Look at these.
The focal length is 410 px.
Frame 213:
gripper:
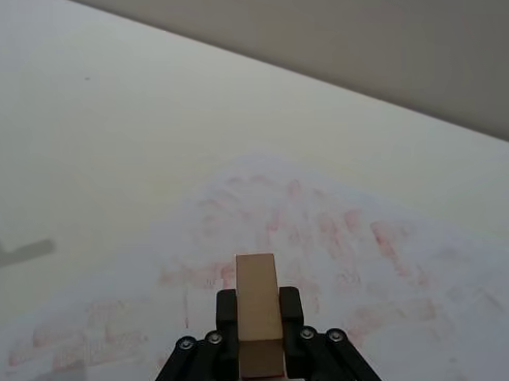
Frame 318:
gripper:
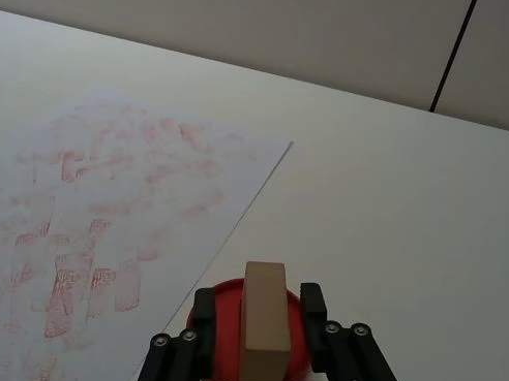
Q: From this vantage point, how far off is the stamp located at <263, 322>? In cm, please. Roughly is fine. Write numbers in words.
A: sixteen centimetres
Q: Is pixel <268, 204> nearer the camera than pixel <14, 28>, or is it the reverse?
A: pixel <268, 204>
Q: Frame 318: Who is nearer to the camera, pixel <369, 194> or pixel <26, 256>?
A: pixel <26, 256>
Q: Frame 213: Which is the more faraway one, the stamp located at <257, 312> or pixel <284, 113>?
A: pixel <284, 113>
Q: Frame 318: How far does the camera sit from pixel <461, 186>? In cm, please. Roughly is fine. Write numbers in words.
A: thirty-four centimetres
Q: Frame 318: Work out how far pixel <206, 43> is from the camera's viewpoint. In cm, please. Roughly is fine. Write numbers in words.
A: fifty centimetres
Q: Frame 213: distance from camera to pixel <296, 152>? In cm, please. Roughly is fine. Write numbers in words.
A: thirty-one centimetres
